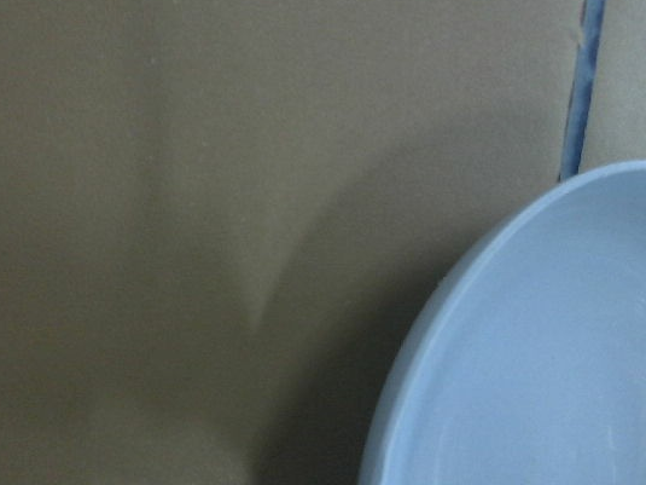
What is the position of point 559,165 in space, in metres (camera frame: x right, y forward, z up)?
(0.080, 0.189, 0.026)

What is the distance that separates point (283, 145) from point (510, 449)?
0.420ft

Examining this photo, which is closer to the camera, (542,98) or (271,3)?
(271,3)

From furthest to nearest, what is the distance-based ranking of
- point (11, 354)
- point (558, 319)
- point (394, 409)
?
point (558, 319), point (394, 409), point (11, 354)

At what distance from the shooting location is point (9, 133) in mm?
120

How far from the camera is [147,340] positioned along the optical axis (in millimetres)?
138

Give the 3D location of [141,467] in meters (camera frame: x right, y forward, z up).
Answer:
(-0.045, 0.141, -0.056)

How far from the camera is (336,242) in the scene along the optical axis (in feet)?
0.514

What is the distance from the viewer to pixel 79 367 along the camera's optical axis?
13.2cm

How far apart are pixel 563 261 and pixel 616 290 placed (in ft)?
0.100

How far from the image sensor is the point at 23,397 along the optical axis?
0.420 ft

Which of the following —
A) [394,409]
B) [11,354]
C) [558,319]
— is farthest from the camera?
[558,319]

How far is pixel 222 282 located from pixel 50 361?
0.143ft

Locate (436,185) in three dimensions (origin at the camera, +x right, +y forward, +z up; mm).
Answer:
(34, 169, 17)

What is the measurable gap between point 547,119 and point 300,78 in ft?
0.290

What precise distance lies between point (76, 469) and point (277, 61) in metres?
0.112

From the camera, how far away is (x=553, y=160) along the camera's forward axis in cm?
18.8

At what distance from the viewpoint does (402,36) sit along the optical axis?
15.7 cm

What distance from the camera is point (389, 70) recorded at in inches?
6.18

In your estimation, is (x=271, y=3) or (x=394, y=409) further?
(x=394, y=409)

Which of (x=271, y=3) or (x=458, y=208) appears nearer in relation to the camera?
(x=271, y=3)

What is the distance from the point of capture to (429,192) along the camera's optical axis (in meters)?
0.168

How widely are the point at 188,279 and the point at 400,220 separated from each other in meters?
0.063
